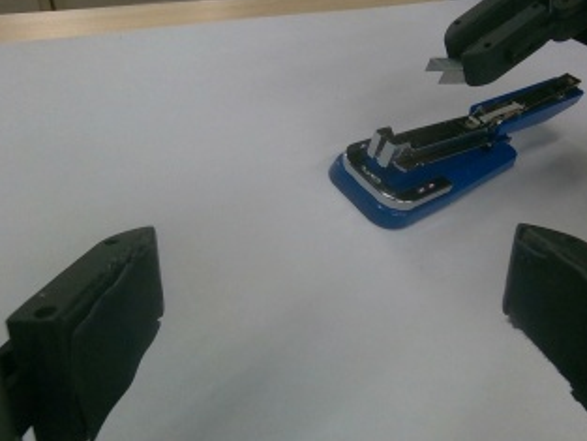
In this picture, how far from the camera is the spot at 484,380? 0.168 meters or so.
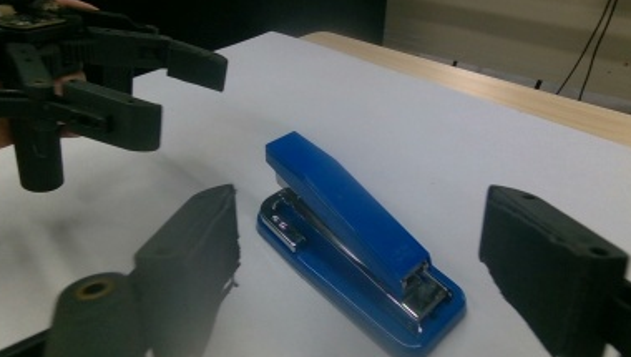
In this picture, how far from the camera is the spot at 555,52? 1.201 meters or so.
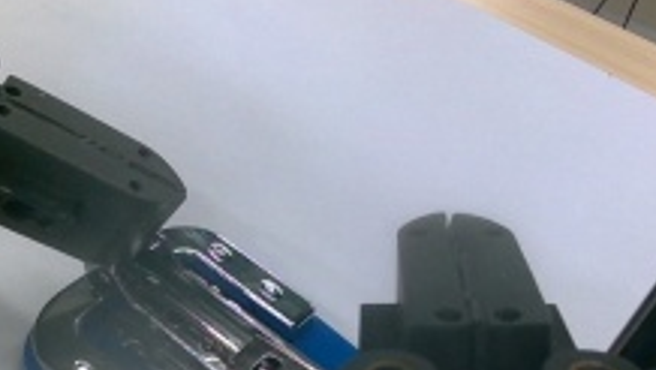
In this picture, how far from the camera is the shiny metal staple channel at 191,332? 0.151 meters or so.
